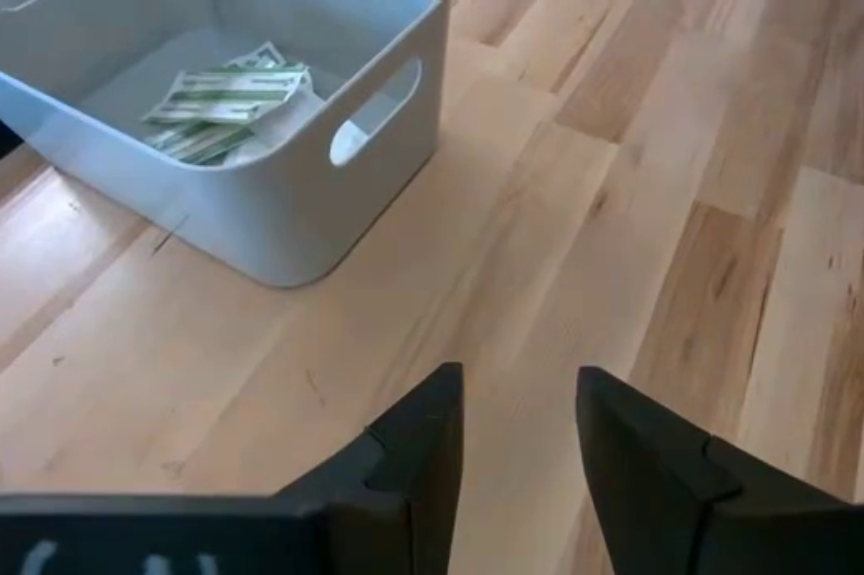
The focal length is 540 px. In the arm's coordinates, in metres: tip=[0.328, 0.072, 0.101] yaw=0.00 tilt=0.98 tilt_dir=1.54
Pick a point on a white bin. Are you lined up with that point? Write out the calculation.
White bin: at (68, 63)
Where the gripper would land if lowered straight down: (500, 517)
Gap right in the picture ≈ -0.216 m
Gap up in the picture ≈ 0.207 m
Picture right, in the arm's axes = (cos(yaw), sin(yaw)) = (cos(0.00), sin(0.00)) = (1.000, 0.000)
Picture up, in the arm's axes = (-sin(yaw), cos(yaw)) = (0.000, 1.000)
Move = gap right * picture right + gap up * picture up = -0.216 * (1.000, 0.000) + 0.207 * (0.000, 1.000) = (-0.216, 0.207) m
New position = tip + move = (0.328, 0.072) + (-0.216, 0.207) = (0.112, 0.279) m
Length of the move = sqrt((-0.216)^2 + 0.207^2) = 0.299 m
Lined up (within 0.02 m)? 0.299 >= 0.02, so no
